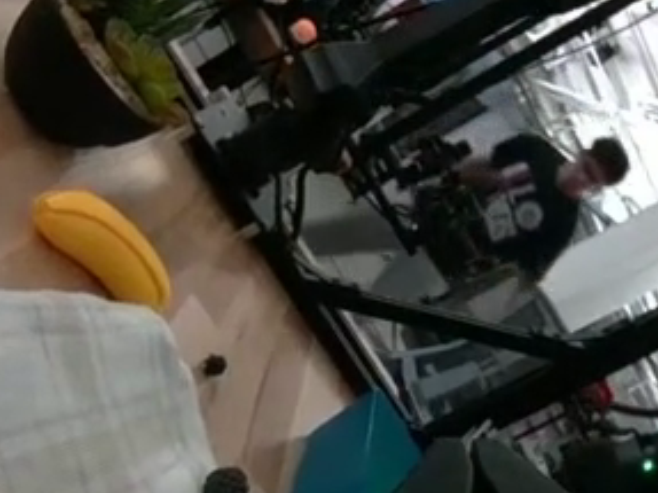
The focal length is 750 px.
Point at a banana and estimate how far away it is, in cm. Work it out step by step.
Location: (83, 228)
Edges: (44, 194), (169, 298)
Apparent span = √((169 − 44)² + (298 − 194)²) = 163 px
Actual span ≈ 8.6 cm
Depth = focal length × actual span ÷ apparent span = 750 × 8.6 ÷ 163 = 39.6 cm
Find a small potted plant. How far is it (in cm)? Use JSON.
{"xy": [95, 88], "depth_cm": 43.7}
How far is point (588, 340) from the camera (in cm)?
83.2
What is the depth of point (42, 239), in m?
0.40
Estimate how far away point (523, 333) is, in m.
0.83
